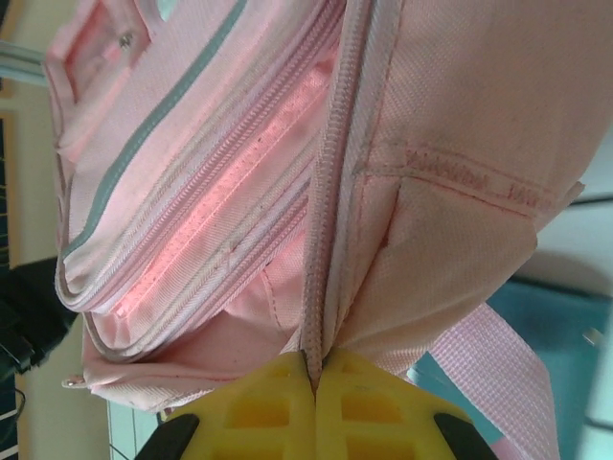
(1) Find the distance between the spot at pixel 419,160 and the camera. (Unit: mm) Digits only.
Solution: 88
(2) Find the distance between the spot at pixel 376,381 and the camera. (Unit: mm) Digits only.
Solution: 73
(3) Find the distance between the spot at pixel 133,421 and the camera. (Unit: mm) Digits only.
Solution: 540
(4) Find the distance between the spot at pixel 571,412 and the camera. (Unit: mm) Digits only.
Solution: 172
(5) Find the distance between the spot at pixel 417,400 and the camera. (Unit: mm) Digits only.
Solution: 69
(6) Find the distance between the spot at pixel 502,202 and the camera. (Unit: mm) Digits only.
Solution: 97
(7) Depth reading at the spot at pixel 200,153 (mm)? Digits only.
Solution: 140
(8) Give me the direct distance from the spot at pixel 571,412 to the spot at pixel 200,153. (Unit: mm) Digits only.
Solution: 199
